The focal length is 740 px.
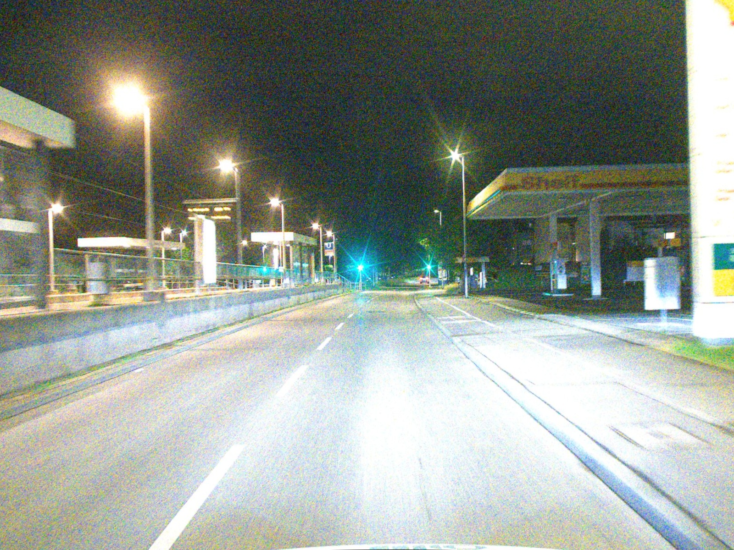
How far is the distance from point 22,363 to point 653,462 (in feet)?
26.1

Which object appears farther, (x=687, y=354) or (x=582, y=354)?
(x=582, y=354)

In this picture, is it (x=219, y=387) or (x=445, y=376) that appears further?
(x=445, y=376)

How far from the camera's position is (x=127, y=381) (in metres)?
11.6

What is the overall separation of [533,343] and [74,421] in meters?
8.83

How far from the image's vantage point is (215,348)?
17.1 m

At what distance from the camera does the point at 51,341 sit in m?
10.5

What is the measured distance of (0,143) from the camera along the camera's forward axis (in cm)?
1088

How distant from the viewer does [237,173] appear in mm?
26661

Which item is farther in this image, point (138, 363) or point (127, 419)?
point (138, 363)

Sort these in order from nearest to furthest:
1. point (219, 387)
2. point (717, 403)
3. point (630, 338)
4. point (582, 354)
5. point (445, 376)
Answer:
point (717, 403)
point (219, 387)
point (445, 376)
point (582, 354)
point (630, 338)

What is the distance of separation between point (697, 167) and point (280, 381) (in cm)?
712

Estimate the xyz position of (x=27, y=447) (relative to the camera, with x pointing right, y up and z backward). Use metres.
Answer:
(-3.18, -1.54, -7.06)

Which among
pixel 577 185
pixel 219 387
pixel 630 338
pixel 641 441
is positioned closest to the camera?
pixel 641 441

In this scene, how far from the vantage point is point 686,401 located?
7641 millimetres

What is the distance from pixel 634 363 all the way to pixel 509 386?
236cm

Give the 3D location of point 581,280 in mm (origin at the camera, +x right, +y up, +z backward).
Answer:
(16403, -381, -56056)

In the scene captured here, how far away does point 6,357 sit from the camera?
31.1 feet

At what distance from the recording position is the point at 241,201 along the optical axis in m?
26.8

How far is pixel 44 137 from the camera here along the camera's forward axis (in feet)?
35.3

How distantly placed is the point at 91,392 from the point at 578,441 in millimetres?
6972

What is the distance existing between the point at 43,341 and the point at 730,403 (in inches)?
338

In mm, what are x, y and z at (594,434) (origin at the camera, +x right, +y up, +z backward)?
(1972, -1324, -6381)
